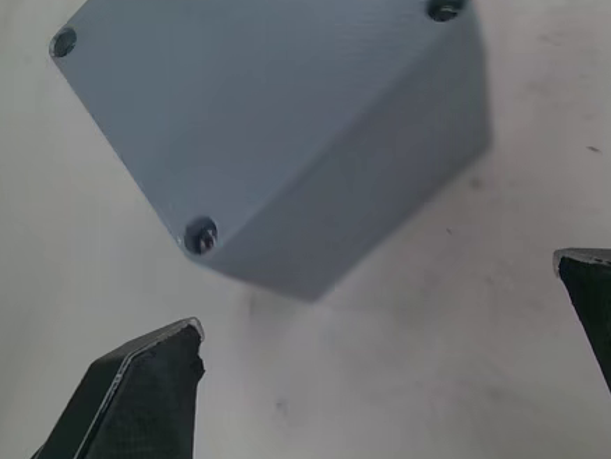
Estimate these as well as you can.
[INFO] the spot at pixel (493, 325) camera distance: 5.3 inches
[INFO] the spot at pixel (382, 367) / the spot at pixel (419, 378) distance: 0.4 inches
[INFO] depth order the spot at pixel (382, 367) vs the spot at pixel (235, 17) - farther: the spot at pixel (382, 367)
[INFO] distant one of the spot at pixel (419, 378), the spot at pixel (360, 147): the spot at pixel (419, 378)
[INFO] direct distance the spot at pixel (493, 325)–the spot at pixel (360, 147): 2.4 inches
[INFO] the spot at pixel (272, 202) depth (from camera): 4.0 inches
